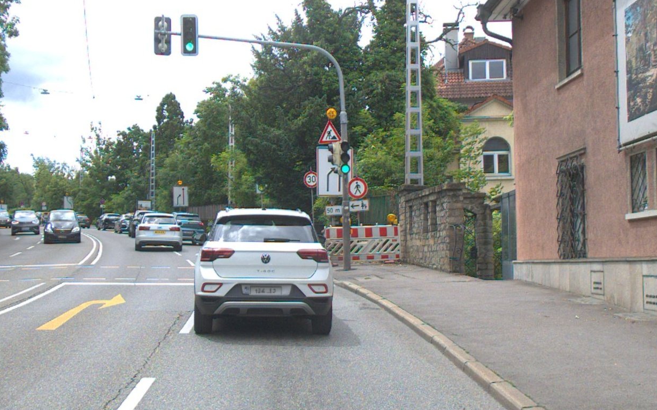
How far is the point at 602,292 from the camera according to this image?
44.4ft

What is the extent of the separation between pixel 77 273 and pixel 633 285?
14.5 meters

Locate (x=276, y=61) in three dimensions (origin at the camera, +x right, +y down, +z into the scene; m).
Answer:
(-2.26, -5.94, 37.51)

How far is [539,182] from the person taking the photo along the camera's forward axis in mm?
16973

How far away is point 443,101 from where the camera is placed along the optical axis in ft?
122

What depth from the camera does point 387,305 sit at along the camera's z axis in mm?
14179

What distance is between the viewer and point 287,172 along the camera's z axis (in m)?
39.9

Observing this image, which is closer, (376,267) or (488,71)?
(376,267)

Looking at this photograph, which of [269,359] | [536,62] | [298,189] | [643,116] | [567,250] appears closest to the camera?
[269,359]

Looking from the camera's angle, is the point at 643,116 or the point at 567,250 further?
the point at 567,250

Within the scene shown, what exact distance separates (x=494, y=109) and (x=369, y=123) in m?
7.59

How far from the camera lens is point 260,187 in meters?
43.8

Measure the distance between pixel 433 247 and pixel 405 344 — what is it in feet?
35.7

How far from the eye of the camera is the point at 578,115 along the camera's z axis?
580 inches

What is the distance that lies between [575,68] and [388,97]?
67.7 feet

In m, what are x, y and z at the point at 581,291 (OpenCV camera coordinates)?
(4.17, 1.37, 14.37)

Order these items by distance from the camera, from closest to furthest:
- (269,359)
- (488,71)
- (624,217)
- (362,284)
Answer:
(269,359) < (624,217) < (362,284) < (488,71)

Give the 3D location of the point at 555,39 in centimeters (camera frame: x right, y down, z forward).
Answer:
(413, -288, 1591)

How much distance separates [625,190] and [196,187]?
5991 centimetres

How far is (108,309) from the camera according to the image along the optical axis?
552 inches

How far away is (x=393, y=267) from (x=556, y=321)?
10.9m

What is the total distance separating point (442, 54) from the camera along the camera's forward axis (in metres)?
37.9

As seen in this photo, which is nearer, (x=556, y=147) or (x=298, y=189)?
(x=556, y=147)
